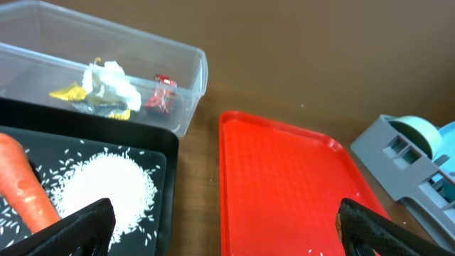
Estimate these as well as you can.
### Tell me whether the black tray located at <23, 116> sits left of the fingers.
Yes.

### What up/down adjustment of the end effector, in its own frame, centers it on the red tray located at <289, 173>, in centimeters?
The TCP, moving up or down in the end effector's frame to center on the red tray located at <289, 173>, needs to go 18.1 cm down.

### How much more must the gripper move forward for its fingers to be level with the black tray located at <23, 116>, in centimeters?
Close to 19.7 cm.

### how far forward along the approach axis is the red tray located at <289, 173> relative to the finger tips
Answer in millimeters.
Looks like 265 mm.

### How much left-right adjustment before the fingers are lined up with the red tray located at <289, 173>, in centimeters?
Around 11.1 cm to the right.

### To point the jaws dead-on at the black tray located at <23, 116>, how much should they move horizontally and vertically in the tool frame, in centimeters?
Shift 26.1 cm to the left and 4.2 cm down.

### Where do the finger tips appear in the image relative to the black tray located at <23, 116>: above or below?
In the image, the finger tips are below the black tray located at <23, 116>.

